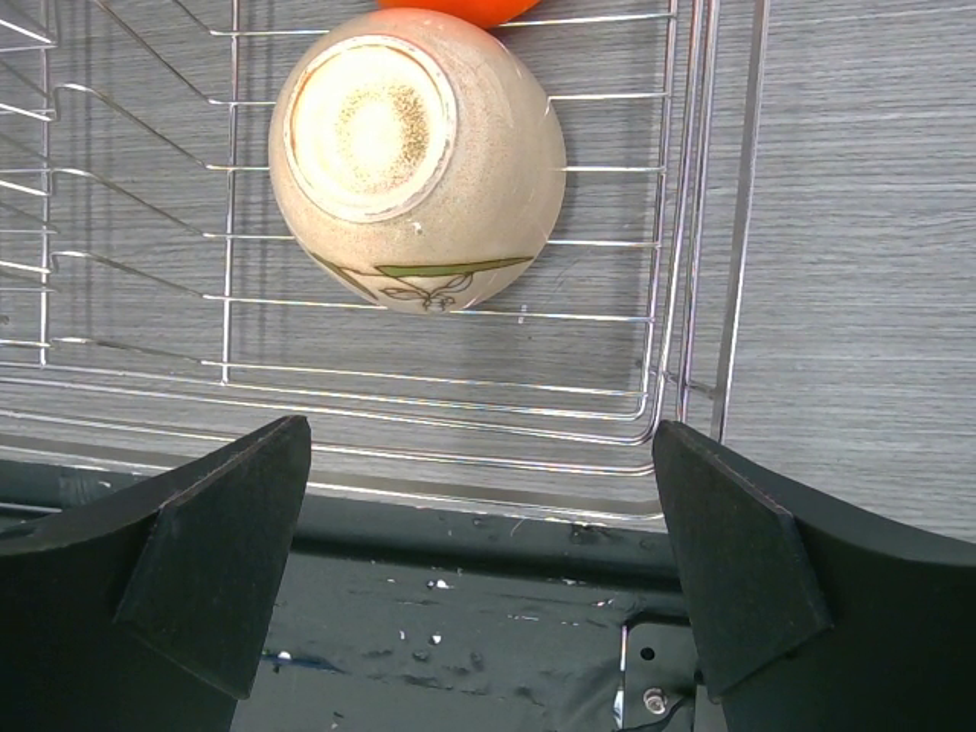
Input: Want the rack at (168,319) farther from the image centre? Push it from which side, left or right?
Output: right
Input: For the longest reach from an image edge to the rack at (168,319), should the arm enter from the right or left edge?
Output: right
